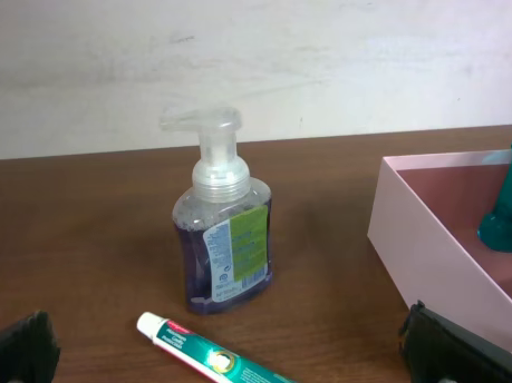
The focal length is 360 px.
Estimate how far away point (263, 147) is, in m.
0.596
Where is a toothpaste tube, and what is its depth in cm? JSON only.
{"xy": [248, 380], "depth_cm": 24.0}
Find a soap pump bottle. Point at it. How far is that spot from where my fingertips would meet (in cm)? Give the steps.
Where the fingertips would meet: pixel (229, 328), depth ≈ 9.5 cm
Soap pump bottle: pixel (223, 207), depth ≈ 25.6 cm
Forward = object depth − fingertip depth = 25.6 − 9.5 = 16.1 cm
Right of the fingertips ≈ -0.6 cm
Down from the fingertips ≈ -2.9 cm
Total distance = √(forward² + right² + down²) = √(16.1² + (-0.6)² + (-2.9)²) = 16.4 cm
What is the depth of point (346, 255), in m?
0.362
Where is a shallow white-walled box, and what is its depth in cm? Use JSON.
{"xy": [438, 188], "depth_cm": 34.8}
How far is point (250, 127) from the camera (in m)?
0.607
